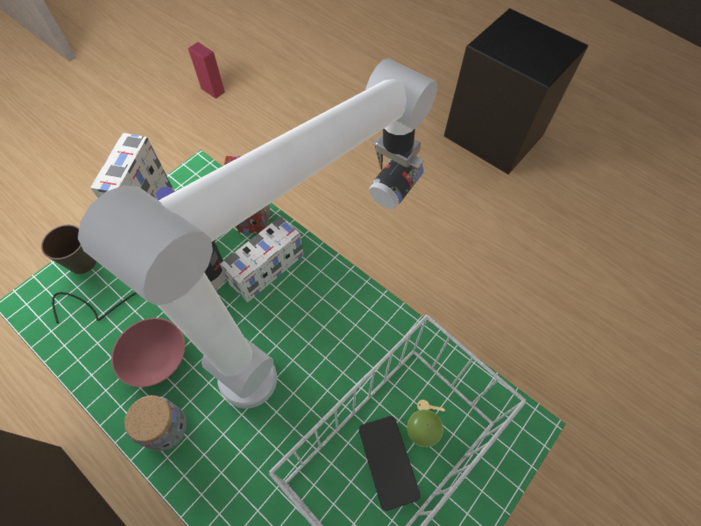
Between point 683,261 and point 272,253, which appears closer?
point 272,253

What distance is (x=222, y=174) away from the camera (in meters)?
0.552

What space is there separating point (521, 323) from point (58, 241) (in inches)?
62.35

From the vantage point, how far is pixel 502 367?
179.2 cm

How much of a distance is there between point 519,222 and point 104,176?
1687mm

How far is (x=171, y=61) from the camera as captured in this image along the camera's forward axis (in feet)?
8.534

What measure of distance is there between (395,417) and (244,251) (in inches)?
18.57

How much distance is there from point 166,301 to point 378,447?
0.590 m

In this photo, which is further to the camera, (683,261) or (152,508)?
(683,261)

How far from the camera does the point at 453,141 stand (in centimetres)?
232.9

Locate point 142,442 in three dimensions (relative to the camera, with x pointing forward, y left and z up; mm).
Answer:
(850, 371, -320)

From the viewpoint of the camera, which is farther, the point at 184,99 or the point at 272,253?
the point at 184,99

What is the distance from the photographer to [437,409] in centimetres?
97.0

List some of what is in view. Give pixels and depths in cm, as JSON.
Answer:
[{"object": "box", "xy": [263, 259], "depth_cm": 102.6}, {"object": "jar", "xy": [155, 422], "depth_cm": 86.2}, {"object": "phone", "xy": [389, 463], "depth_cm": 91.5}]

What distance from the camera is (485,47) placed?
1.899 meters

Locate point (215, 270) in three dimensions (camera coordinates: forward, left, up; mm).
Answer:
(1048, 296, -16)

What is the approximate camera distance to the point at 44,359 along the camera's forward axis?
1016 millimetres

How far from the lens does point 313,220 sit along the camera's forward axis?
2.106 metres
